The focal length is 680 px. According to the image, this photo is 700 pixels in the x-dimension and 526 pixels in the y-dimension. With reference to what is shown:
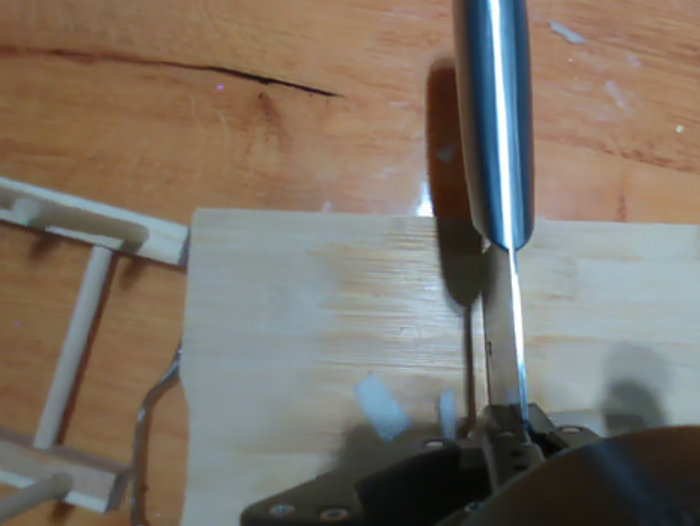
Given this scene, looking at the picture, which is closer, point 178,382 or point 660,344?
point 660,344

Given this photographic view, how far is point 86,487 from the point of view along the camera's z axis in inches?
12.46

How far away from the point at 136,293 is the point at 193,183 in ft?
0.20

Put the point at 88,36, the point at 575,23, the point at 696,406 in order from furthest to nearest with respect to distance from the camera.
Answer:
the point at 88,36 > the point at 575,23 > the point at 696,406

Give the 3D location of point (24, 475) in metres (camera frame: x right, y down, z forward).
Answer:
(-0.144, 0.094, 0.315)

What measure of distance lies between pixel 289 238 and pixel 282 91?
0.266 feet

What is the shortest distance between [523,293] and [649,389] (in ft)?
0.23

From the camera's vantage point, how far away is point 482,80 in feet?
0.62

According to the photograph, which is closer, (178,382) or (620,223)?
(620,223)

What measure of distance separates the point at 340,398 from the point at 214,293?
74 mm

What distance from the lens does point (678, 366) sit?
0.29m

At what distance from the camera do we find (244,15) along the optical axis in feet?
1.14

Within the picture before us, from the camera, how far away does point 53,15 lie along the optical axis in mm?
359

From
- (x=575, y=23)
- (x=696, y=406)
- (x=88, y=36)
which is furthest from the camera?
(x=88, y=36)

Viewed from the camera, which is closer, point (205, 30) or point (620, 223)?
point (620, 223)

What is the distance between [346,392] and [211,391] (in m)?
0.06

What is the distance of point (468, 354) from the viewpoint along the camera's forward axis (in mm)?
298

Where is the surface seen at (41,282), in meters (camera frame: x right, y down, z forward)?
(-0.151, 0.010, 0.347)

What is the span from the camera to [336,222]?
310 millimetres

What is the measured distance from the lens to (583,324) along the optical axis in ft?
0.97

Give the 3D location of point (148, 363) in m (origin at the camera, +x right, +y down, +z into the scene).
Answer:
(-0.097, 0.049, 0.338)

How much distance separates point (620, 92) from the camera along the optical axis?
0.32 metres

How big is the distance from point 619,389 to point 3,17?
0.35 metres
